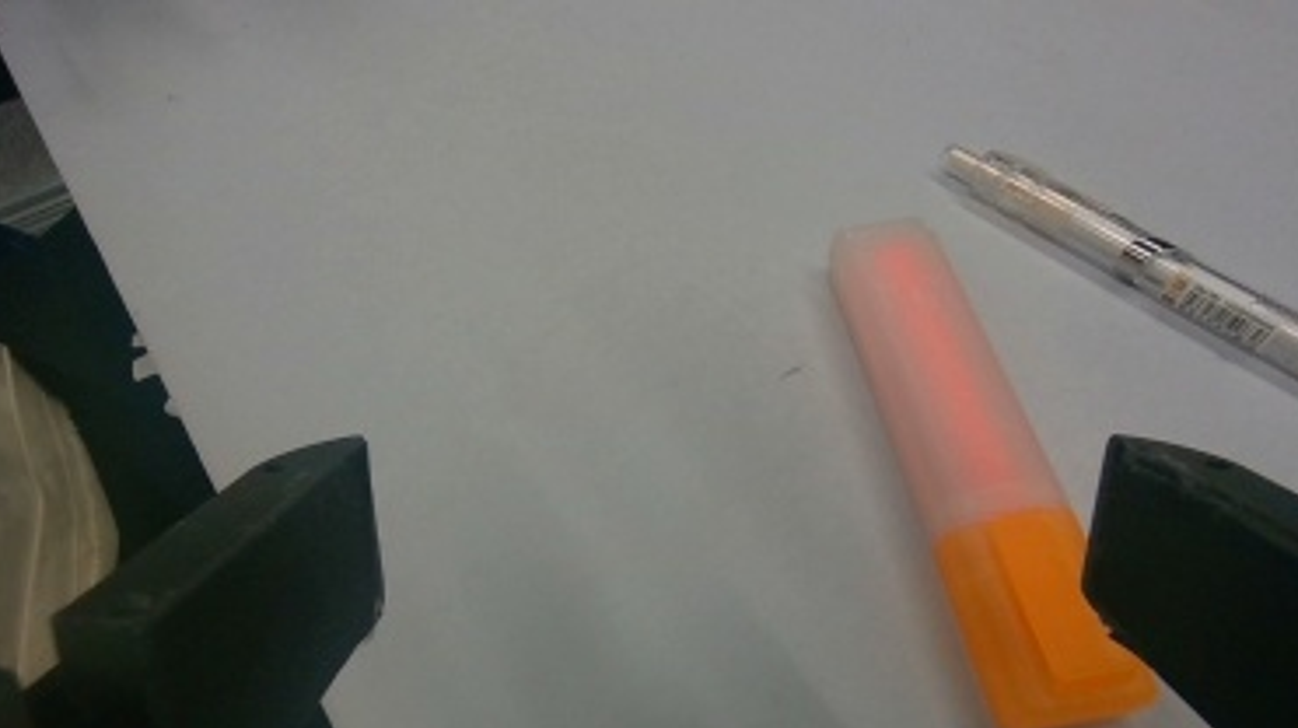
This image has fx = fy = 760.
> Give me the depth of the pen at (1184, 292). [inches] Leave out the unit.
7.1
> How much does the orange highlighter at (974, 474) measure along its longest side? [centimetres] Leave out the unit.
11.3
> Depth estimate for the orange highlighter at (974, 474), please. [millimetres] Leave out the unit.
149
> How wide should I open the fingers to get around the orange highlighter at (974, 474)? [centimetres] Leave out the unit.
2.8
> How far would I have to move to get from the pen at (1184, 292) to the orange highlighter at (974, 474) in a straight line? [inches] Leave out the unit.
3.2
